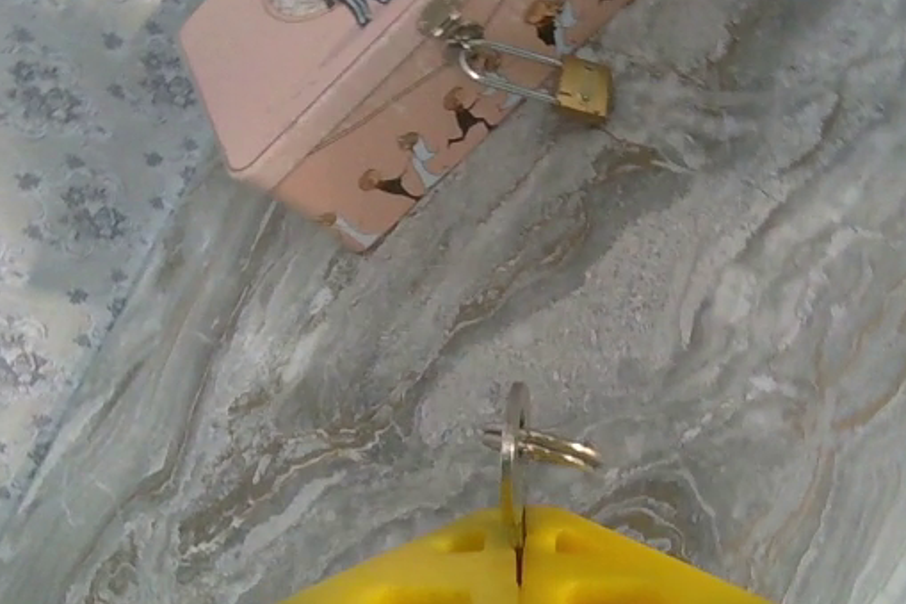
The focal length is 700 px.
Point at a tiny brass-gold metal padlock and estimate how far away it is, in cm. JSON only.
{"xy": [582, 95], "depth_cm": 32.9}
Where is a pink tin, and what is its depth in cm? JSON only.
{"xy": [342, 109], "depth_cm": 32.1}
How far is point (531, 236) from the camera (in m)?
0.332
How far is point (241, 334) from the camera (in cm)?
41.3
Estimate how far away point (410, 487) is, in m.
0.309
